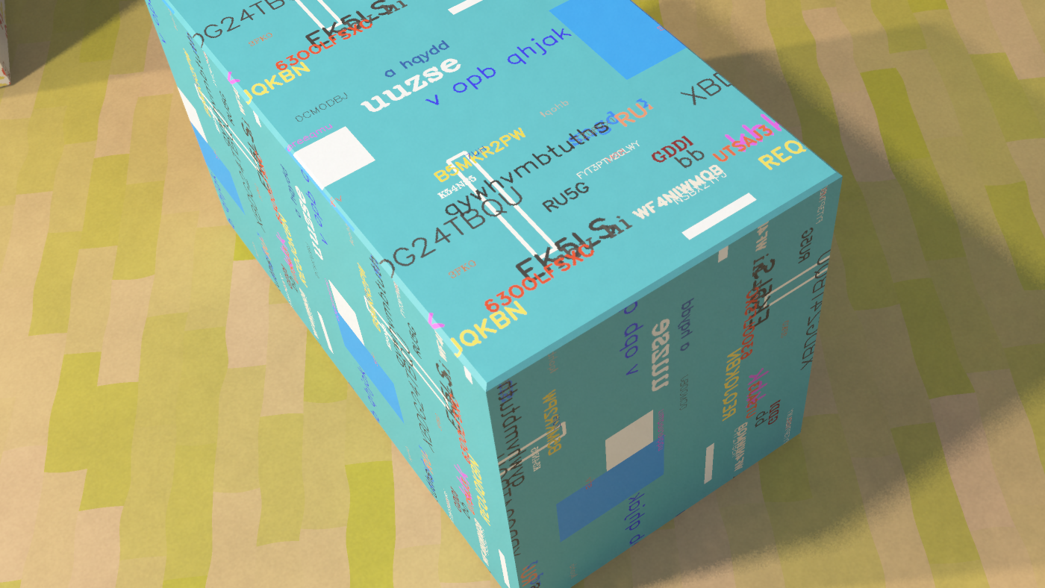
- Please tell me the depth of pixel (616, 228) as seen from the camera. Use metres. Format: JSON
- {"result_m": 0.216}
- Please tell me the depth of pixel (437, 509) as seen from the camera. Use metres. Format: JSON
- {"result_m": 0.278}
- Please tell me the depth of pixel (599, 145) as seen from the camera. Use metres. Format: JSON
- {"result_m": 0.227}
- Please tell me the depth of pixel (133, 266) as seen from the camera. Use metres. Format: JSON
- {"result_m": 0.326}
